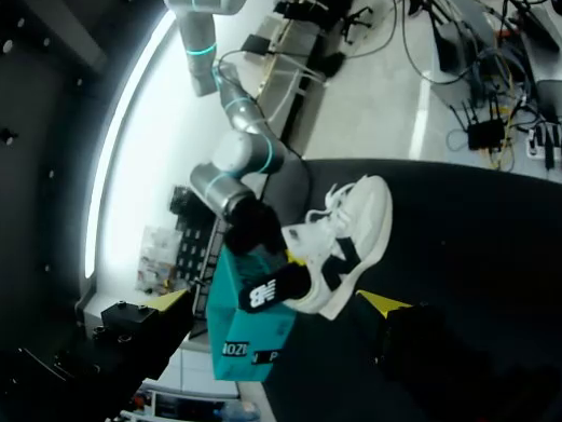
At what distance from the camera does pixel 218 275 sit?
859mm

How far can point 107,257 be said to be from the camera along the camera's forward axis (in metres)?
2.828

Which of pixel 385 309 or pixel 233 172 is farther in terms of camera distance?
pixel 233 172

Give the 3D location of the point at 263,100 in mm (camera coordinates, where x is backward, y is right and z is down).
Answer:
(-3141, -251, -1654)

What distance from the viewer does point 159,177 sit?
2847 mm

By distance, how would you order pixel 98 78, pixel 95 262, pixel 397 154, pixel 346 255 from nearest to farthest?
1. pixel 346 255
2. pixel 397 154
3. pixel 98 78
4. pixel 95 262

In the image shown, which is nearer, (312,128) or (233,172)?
(233,172)

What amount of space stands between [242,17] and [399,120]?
3.147 metres

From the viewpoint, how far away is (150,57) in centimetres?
230.1

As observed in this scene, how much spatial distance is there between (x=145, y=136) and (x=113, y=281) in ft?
7.916

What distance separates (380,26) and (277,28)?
1900mm

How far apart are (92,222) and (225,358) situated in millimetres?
3029

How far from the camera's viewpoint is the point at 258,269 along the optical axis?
72.7 cm

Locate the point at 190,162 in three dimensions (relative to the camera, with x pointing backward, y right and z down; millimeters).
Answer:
(-2938, -1255, -673)

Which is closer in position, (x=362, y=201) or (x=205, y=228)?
(x=362, y=201)

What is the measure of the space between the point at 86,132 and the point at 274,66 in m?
2.812

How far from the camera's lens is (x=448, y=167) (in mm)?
270

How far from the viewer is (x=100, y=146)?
2104 mm

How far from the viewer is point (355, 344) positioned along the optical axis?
336 millimetres

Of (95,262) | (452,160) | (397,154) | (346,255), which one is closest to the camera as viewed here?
(346,255)

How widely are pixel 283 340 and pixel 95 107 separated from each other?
3419 millimetres

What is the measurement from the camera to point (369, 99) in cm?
172.4

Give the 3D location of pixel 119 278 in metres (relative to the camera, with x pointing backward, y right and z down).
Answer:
(-2.951, -2.659, 1.140)
